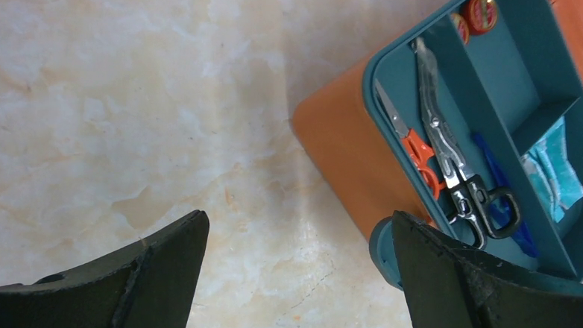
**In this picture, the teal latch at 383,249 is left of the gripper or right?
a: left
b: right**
b: right

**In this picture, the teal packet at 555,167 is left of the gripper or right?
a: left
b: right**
b: right

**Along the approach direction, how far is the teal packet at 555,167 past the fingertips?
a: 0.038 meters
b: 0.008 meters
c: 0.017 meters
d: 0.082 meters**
d: 0.082 meters

